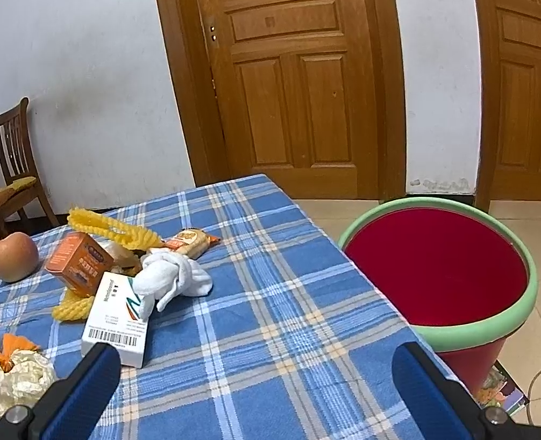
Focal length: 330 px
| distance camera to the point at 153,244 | 12.0 in |
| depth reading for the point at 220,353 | 9.0 in |
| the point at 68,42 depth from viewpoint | 51.0 in |
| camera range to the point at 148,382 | 8.1 in |
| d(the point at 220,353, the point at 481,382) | 12.8 in |
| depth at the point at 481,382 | 12.2 in |
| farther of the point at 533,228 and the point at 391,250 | The point at 533,228 |
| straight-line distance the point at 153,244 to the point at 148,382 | 5.5 in |
